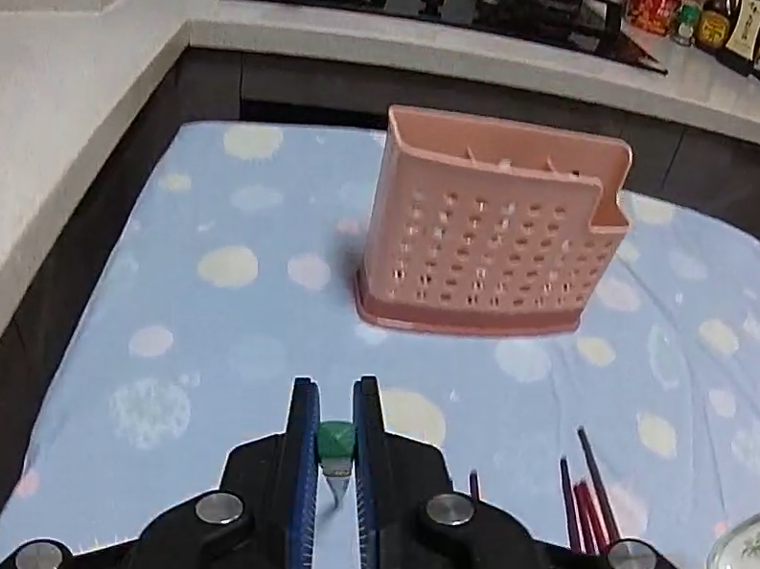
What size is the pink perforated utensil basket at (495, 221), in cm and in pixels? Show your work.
Physical span ≈ 15.8 cm
Edges: (479, 335), (513, 122)
Span in the image = √((513 - 479)² + (335 - 122)²) = 216 px
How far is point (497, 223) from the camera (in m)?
0.372
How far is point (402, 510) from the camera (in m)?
0.079
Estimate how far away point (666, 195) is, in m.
0.919
